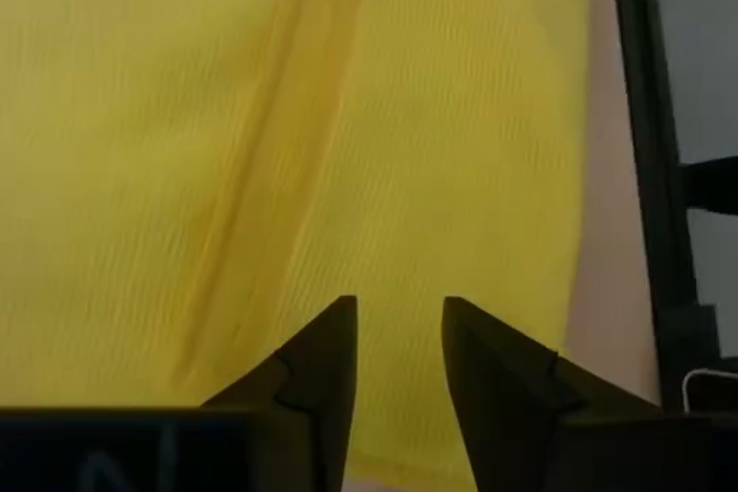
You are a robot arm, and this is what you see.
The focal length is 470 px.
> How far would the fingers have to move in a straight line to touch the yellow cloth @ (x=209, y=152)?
~7.3 cm
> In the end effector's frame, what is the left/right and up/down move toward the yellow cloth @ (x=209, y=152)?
5.4 cm to the left, 3.4 cm up
